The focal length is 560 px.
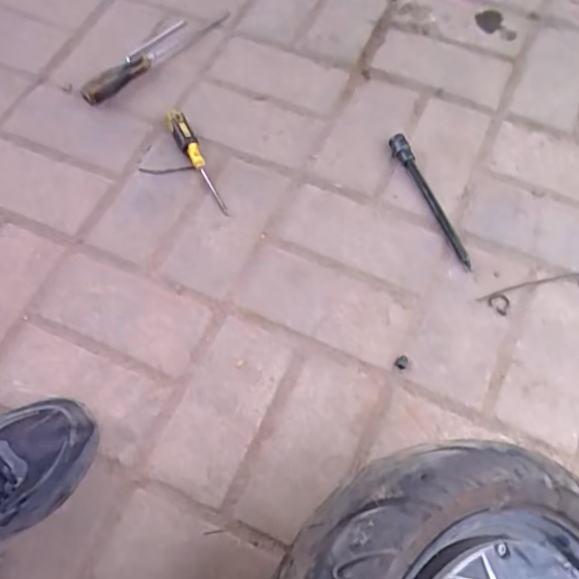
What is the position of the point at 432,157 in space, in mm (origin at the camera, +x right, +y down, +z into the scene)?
(175, -162, 686)

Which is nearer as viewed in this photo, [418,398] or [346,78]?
[418,398]

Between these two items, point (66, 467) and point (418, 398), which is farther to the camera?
point (418, 398)

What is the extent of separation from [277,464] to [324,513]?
0.19 m

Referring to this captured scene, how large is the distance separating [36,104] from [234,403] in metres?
0.43

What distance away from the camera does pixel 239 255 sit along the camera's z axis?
63.1cm

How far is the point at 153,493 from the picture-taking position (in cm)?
53.8

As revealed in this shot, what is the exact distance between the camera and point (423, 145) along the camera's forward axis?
689 millimetres

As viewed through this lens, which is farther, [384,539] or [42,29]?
[42,29]

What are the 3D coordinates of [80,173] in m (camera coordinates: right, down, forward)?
(-0.245, -0.136, 0.656)

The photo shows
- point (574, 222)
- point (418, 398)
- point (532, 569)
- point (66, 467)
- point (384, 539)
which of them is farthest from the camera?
point (574, 222)

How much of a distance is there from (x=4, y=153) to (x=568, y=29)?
76.3cm

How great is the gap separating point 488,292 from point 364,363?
0.16 metres

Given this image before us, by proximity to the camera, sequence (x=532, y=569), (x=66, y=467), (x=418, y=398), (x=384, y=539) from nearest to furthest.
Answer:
(x=384, y=539) < (x=532, y=569) < (x=66, y=467) < (x=418, y=398)

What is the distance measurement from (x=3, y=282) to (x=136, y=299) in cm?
14.6

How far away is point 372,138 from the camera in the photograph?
0.69 meters

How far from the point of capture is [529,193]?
2.193 ft

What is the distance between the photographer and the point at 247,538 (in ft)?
1.72

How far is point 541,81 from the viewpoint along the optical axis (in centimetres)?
72.6

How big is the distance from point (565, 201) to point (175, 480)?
541 millimetres

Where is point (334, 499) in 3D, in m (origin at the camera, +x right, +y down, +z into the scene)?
(0.030, 0.139, 0.368)

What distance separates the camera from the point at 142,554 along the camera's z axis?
518 mm

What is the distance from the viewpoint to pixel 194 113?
700 mm
